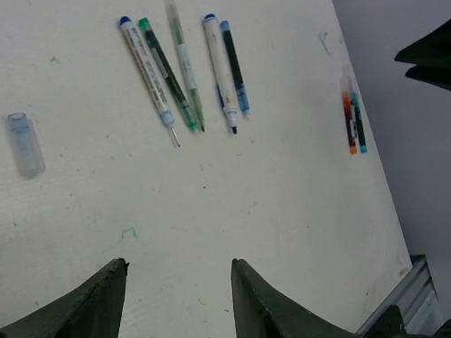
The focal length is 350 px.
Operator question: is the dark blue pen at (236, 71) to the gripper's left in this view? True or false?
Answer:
false
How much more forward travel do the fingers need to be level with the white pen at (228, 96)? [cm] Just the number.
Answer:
26.1
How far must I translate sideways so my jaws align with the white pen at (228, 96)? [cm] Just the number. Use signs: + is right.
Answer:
3.8
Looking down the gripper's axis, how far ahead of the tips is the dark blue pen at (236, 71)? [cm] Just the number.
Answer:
30.8
